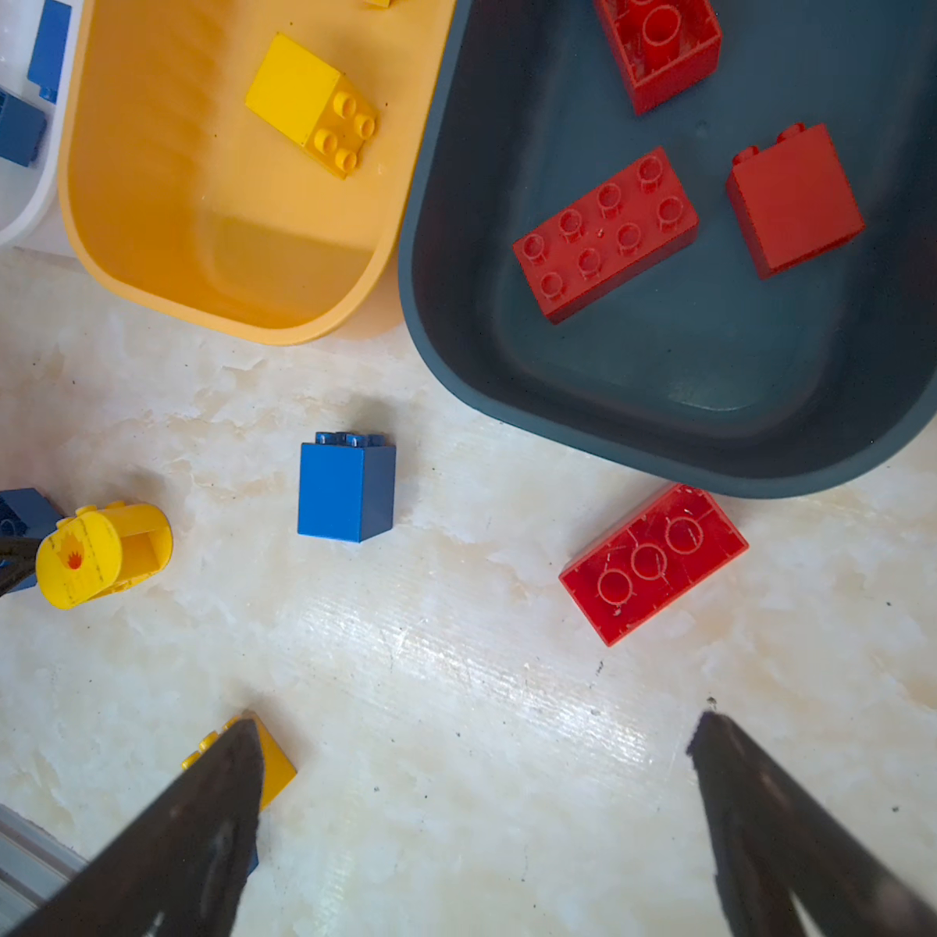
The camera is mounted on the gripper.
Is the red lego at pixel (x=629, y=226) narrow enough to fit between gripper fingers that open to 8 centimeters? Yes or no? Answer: yes
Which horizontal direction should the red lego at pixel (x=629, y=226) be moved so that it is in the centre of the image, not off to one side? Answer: left
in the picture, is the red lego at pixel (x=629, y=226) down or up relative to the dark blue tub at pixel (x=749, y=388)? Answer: up
